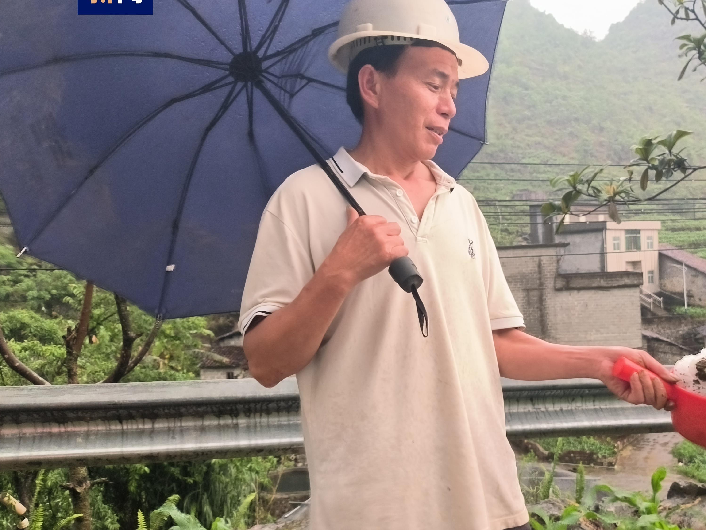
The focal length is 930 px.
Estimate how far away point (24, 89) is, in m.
1.642
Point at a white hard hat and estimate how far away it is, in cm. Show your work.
Pixel: (402, 25)
Edges: (342, 18), (484, 57)
Apparent size = √((484 − 342)² + (57 − 18)²) = 147 px
True size ≈ 25.0 cm
Depth = focal length × true size / apparent size = 930 × 25.0 / 147 = 158.2 cm
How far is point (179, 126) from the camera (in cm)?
173.6
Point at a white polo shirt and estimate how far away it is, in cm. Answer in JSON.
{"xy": [396, 378], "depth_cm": 155.3}
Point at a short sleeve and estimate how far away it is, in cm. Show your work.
Pixel: (274, 271)
Edges: (242, 337), (287, 225)
Apparent size = √((287 − 242)² + (337 − 225)²) = 121 px
True size ≈ 19.8 cm
Depth = focal length × true size / apparent size = 930 × 19.8 / 121 = 152.2 cm
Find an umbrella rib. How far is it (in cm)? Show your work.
Pixel: (189, 181)
Edges: (157, 313), (236, 82)
Apparent size = √((236 − 157)² + (313 − 82)²) = 244 px
True size ≈ 45.7 cm
Depth = focal length × true size / apparent size = 930 × 45.7 / 244 = 174.2 cm
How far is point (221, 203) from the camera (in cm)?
181.8
